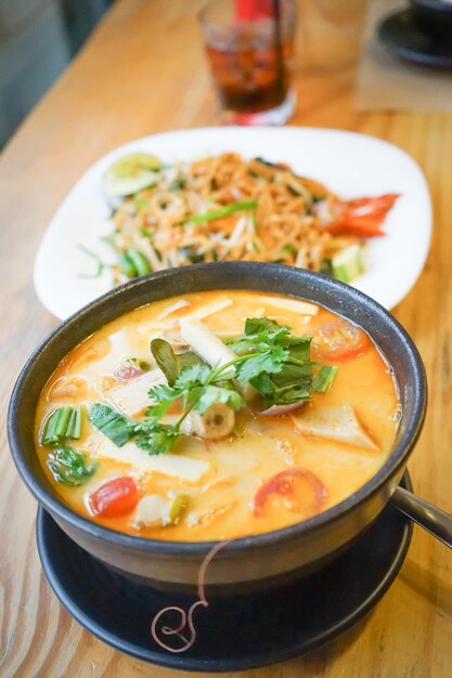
How long is the pad thai noodle, as best you can tell?
Answer:
Around 176 mm, longest side.
How long is the white plate, as best you can tell?
Answer:
Around 256 mm, longest side.
How long is the fresh herb garnish at (x=220, y=382), as best you can tell?
Answer:
Around 98 mm, longest side.
Pick the farther one: the pad thai noodle or the dark ceramic bowl at (x=252, y=548).
Answer:
My answer is the pad thai noodle.
